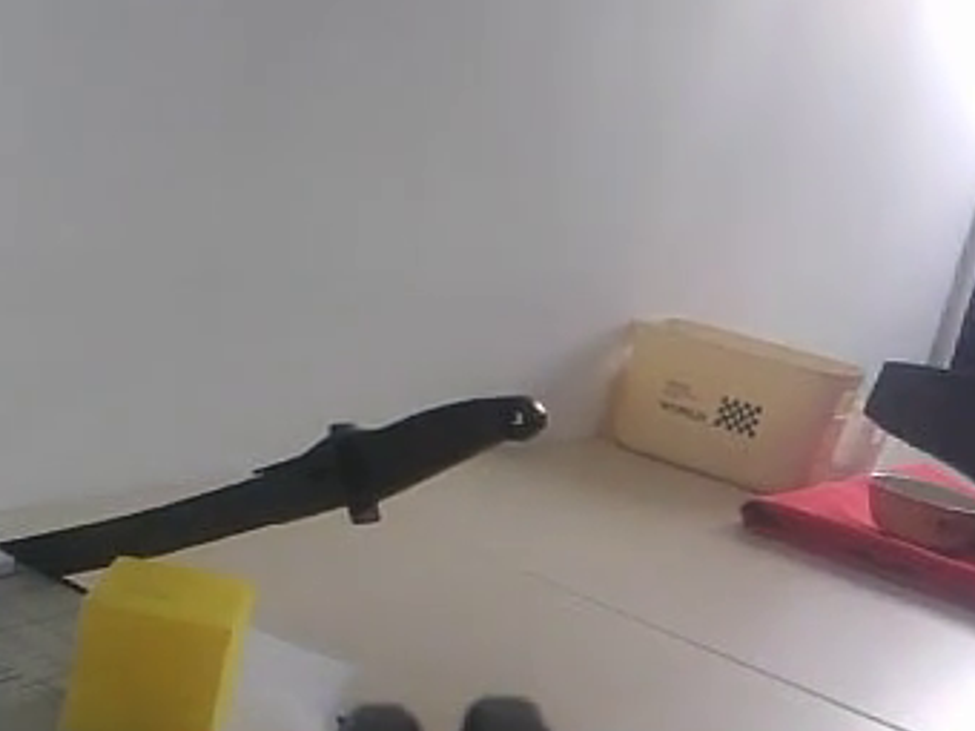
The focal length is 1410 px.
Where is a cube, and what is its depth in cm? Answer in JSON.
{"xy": [159, 637], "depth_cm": 55.5}
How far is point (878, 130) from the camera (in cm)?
191.7
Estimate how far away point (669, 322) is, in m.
1.498
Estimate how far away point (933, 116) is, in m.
2.010
